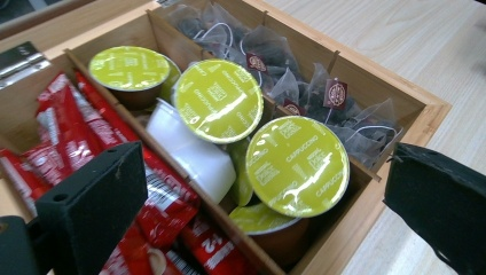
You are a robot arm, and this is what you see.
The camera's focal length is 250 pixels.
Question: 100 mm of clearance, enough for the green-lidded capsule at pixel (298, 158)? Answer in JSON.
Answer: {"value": true}

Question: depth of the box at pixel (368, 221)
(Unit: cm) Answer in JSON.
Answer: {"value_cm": 11.7}

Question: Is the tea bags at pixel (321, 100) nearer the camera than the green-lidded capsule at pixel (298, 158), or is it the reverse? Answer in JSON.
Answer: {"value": "green-lidded capsule"}

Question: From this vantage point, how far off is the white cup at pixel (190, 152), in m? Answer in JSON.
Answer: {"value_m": 0.159}

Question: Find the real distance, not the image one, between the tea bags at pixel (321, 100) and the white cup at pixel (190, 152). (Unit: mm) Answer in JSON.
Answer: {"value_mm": 103}

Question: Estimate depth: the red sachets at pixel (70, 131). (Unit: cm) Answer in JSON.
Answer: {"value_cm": 13.4}

